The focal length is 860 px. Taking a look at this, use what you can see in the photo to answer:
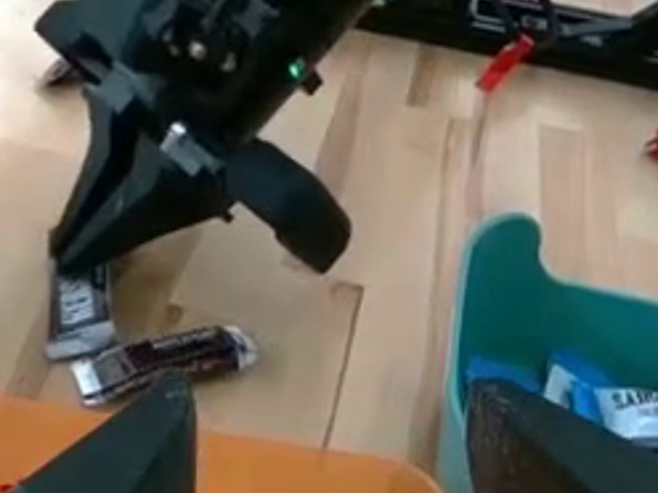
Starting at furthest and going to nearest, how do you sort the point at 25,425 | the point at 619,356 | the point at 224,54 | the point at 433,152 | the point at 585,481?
the point at 433,152 > the point at 619,356 > the point at 224,54 > the point at 25,425 > the point at 585,481

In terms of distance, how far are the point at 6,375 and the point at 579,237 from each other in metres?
0.311

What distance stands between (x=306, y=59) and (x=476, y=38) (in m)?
0.303

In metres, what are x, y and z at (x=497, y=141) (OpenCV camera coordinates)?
(0.104, -0.066, 0.553)

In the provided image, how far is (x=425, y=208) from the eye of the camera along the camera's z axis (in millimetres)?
486

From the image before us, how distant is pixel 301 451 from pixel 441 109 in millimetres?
352

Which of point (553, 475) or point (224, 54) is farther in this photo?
point (224, 54)

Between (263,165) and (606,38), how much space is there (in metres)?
0.389

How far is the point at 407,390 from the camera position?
0.380 m

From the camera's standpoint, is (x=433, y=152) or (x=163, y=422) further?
(x=433, y=152)

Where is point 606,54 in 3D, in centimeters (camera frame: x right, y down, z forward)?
(19.6, -13.7, 63.4)

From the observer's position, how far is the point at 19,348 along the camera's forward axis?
1.189ft

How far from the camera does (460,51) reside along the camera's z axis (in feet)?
2.104

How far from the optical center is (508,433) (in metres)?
0.093

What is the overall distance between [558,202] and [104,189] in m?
0.268

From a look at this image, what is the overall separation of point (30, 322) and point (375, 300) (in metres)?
0.162

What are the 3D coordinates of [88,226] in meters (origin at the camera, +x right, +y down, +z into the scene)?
(-0.107, -0.009, 0.374)

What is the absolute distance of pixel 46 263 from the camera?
404 millimetres

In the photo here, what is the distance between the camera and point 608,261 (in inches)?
18.70

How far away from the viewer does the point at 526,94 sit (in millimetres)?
606

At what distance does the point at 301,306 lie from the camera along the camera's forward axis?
1.344 feet

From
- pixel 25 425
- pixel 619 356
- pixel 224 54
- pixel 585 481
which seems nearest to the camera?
pixel 585 481

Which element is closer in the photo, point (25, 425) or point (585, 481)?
point (585, 481)
